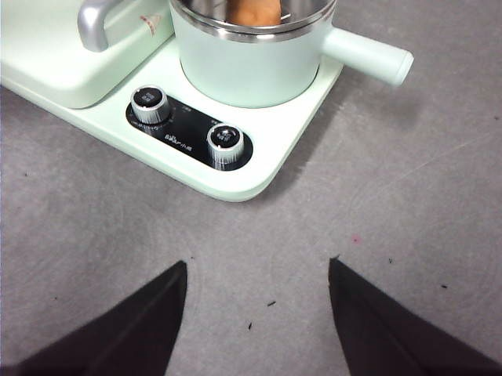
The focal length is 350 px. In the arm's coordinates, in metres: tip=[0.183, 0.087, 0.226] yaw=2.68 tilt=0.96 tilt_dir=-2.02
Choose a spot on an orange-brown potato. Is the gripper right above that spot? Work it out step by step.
Orange-brown potato: pixel (255, 12)
Where the gripper would land: (257, 360)
Offset right in the image ≈ -0.005 m
Offset up in the image ≈ 0.262 m
Image right, in the arm's axes = (cos(yaw), sin(yaw)) = (cos(2.68), sin(2.68)) = (-0.895, 0.445)
Image up, in the arm's axes = (-sin(yaw), cos(yaw)) = (-0.445, -0.895)
Move = offset right · image right + offset up · image up = -0.005 · (-0.895, 0.445) + 0.262 · (-0.445, -0.895) = (-0.112, -0.237) m
New position = tip + move = (0.183, 0.087) + (-0.112, -0.237) = (0.071, -0.150) m
Length of the move = √((-0.112)² + (-0.237)²) = 0.262 m
Lined up (within 0.02 m)? 0.262 ≥ 0.02, so no
